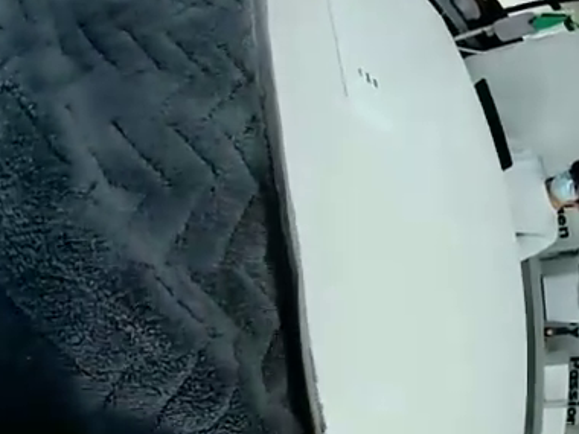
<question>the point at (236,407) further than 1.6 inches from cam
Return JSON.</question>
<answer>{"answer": true}</answer>
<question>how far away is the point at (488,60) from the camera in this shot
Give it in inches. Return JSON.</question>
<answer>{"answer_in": 78.1}</answer>
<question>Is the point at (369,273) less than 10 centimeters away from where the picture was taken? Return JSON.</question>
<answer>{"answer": false}</answer>
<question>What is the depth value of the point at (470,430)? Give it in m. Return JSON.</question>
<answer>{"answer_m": 0.231}</answer>
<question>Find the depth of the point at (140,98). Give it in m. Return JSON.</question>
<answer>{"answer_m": 0.096}</answer>
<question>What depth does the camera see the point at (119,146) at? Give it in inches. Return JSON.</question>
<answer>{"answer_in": 3.5}</answer>
